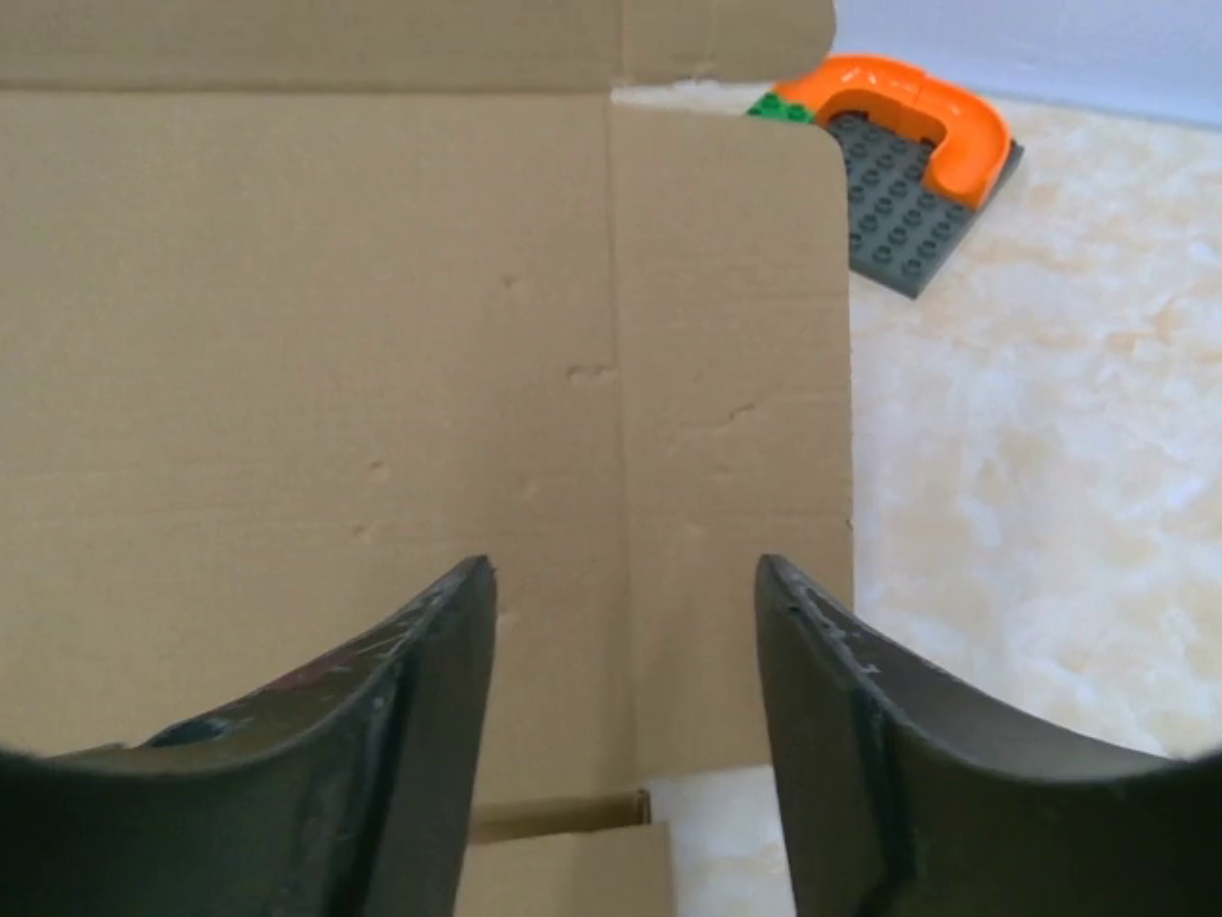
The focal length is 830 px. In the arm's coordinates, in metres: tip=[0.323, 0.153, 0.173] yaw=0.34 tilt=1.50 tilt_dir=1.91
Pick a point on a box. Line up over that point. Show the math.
Box: pixel (323, 314)
Spot straight below the gripper: (654, 805)
Gap right in the picture ≈ -0.076 m
Gap up in the picture ≈ 0.078 m
Picture right, in the arm's axes = (cos(yaw), sin(yaw)) = (cos(0.34), sin(0.34)) = (0.943, 0.333)
Picture up, in the arm's axes = (-sin(yaw), cos(yaw)) = (-0.333, 0.943)
Move = gap right × picture right + gap up × picture up = -0.076 × (0.943, 0.333) + 0.078 × (-0.333, 0.943) = (-0.098, 0.048) m
Goal = tip + move = (0.323, 0.153) + (-0.098, 0.048) = (0.225, 0.201) m
Length of the move = √((-0.098)² + 0.048²) = 0.109 m
Already lined up (within 0.02 m)? 0.109 ≥ 0.02, so no
